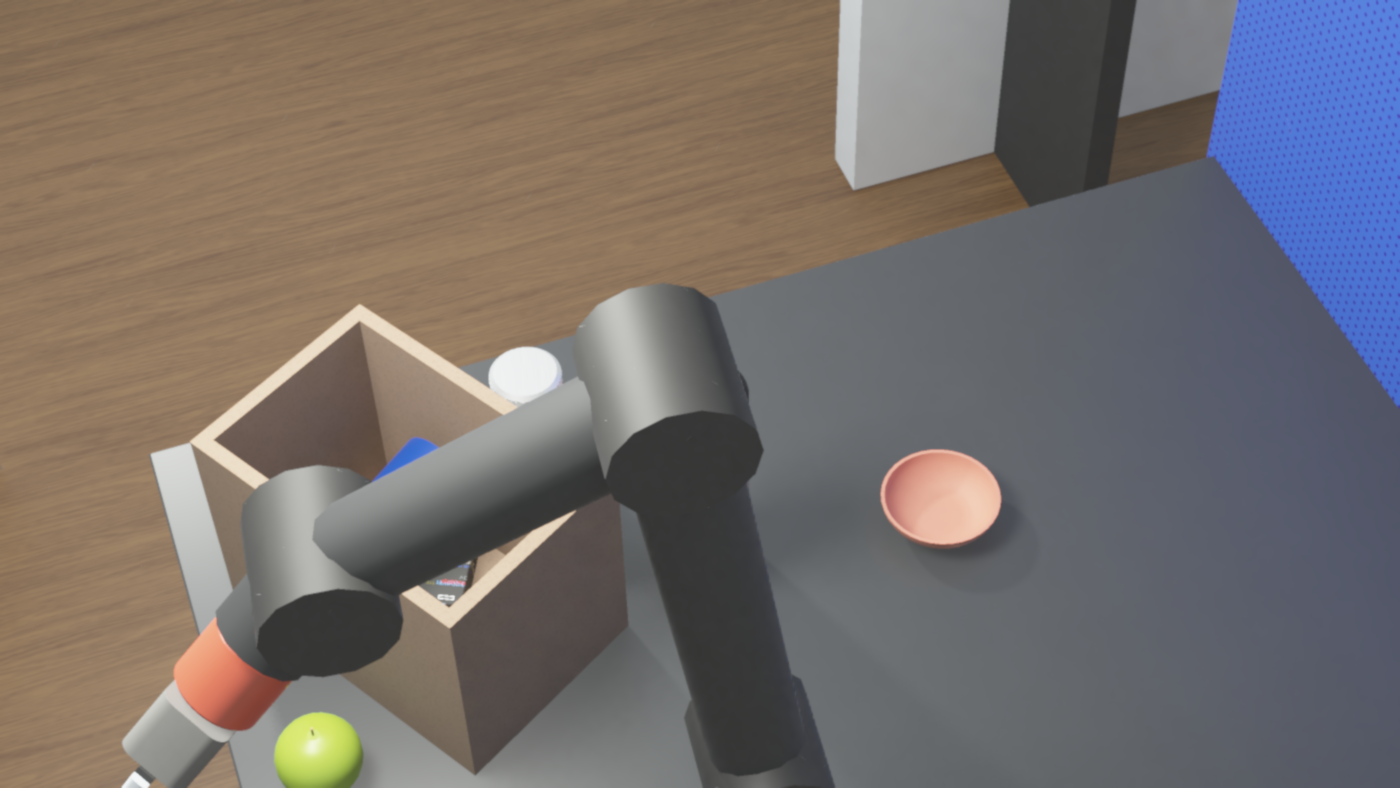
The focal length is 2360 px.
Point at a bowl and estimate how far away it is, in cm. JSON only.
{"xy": [940, 498], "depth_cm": 219.2}
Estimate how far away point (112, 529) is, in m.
3.375
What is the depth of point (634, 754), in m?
2.024
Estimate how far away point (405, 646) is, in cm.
193.4
